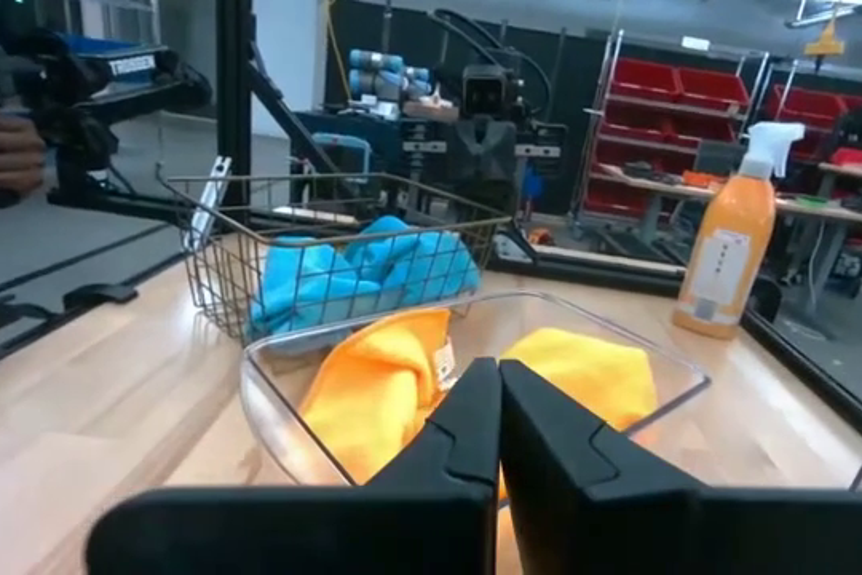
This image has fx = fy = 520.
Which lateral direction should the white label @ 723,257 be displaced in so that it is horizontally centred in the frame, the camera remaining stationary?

left

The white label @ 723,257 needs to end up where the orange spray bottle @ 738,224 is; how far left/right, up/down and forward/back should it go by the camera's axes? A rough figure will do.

right: 11 mm, up: 37 mm, back: 10 mm

